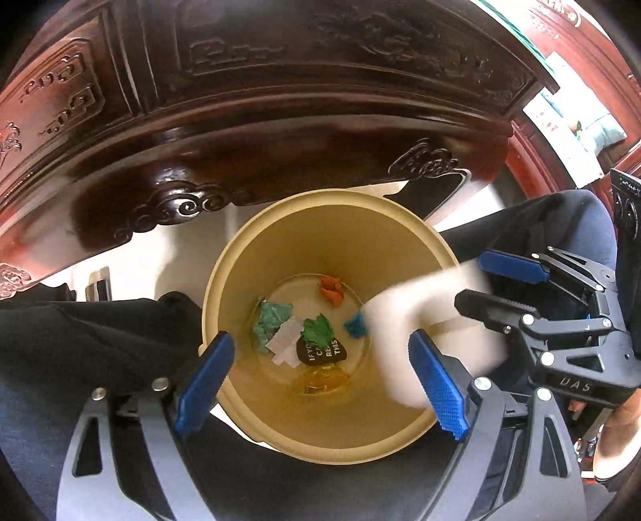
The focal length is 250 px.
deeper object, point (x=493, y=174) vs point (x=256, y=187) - Point (x=493, y=174).
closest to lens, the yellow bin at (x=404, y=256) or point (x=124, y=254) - The yellow bin at (x=404, y=256).
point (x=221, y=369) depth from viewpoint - 9.7 cm.
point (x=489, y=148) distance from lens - 28.6 cm.
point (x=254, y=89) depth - 13.9 cm.
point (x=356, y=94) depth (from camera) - 17.0 cm.
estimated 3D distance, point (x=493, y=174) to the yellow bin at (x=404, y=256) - 26.5 cm.
